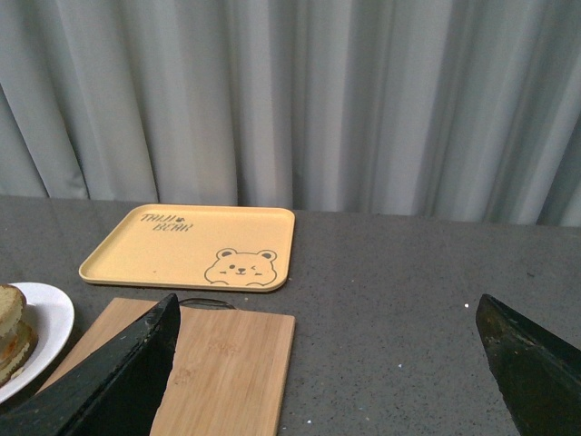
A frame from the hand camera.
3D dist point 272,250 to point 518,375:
20 inches
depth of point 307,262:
23 inches
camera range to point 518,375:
3 inches
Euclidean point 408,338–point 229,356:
8 inches
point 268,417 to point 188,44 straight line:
21 inches
